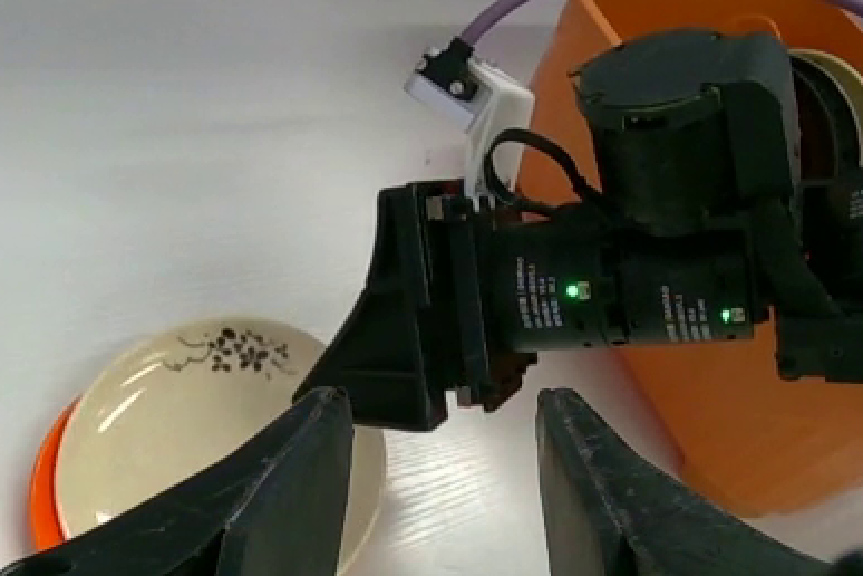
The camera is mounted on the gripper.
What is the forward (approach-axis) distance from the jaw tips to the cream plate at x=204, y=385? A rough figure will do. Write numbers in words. one hundred sixty-four millimetres
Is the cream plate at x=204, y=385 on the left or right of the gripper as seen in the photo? left
